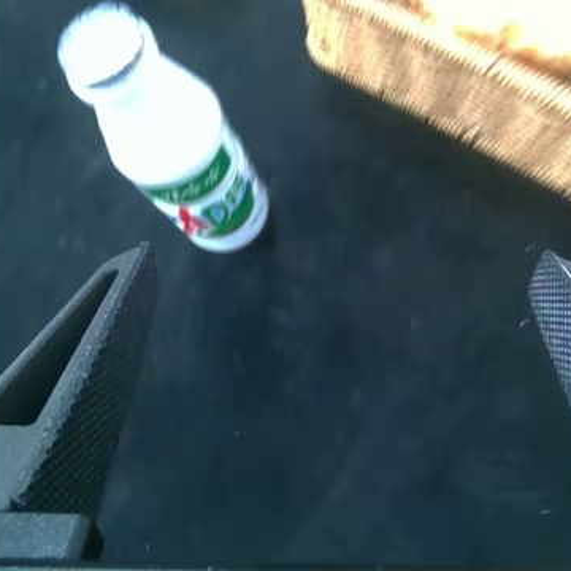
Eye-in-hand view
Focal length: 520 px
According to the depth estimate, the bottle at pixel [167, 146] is 21cm from the camera.
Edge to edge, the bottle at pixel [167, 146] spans 5cm.
